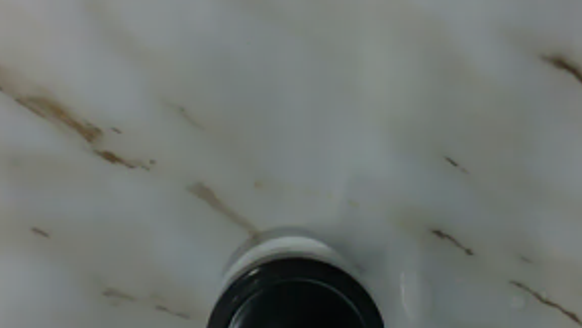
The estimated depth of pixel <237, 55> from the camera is 16.5 inches.
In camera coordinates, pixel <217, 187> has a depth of 16.5 inches.
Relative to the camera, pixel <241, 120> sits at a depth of 16.5 inches.
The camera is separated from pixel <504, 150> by 16.7 inches.
